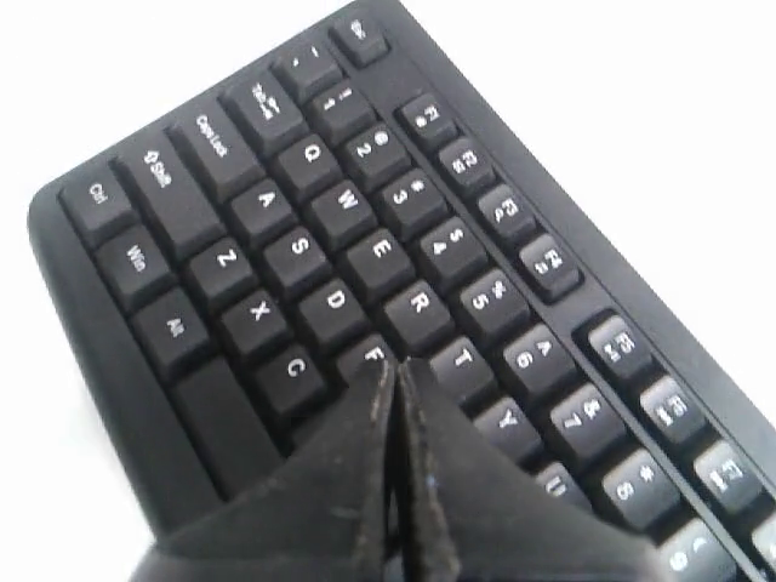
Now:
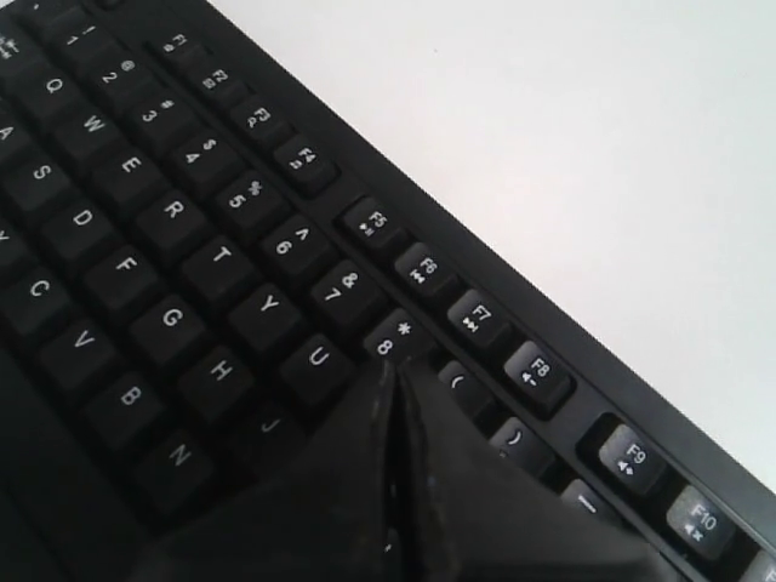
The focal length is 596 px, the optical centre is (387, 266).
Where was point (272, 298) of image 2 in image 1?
[511, 412]
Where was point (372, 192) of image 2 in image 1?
[619, 306]
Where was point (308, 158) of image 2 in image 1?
[555, 261]
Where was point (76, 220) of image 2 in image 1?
[331, 299]
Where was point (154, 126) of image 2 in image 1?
[405, 208]
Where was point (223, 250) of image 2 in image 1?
[466, 351]
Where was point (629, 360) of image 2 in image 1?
out of view
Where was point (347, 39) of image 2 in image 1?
[584, 103]
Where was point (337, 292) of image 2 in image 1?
[578, 417]
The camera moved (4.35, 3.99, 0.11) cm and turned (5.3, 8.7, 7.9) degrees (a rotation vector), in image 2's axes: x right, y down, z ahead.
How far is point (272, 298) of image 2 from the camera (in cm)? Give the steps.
Same point in image 1: (511, 412)
Lens distortion: small
Corrected for the turn = (511, 412) rotated by (-5.3, -8.7, -7.9) degrees = (444, 455)
Parallax in x = 444 - 272 = 172 px
Pixels from centre = 444 - 387 = 57 px
Depth = (focal length · move right - pixels from centre · move ahead) / parallax = (596 · 4.35 - 57 · 0.11) / 172 = (2592.6 - 6.27) / 172 = 2586.33 / 172 = 15.0 cm
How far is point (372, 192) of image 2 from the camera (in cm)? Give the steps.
Same point in image 1: (619, 306)
Lens distortion: small
Corrected for the turn = (619, 306) rotated by (-5.3, -8.7, -7.9) degrees = (528, 334)
Parallax in x = 528 - 372 = 156 px
Pixels from centre = 528 - 387 = 141 px
Depth = (focal length · move right - pixels from centre · move ahead) / parallax = (596 · 4.35 - 141 · 0.11) / 156 = (2592.6 - 15.51) / 156 = 2577.09 / 156 = 16.5 cm
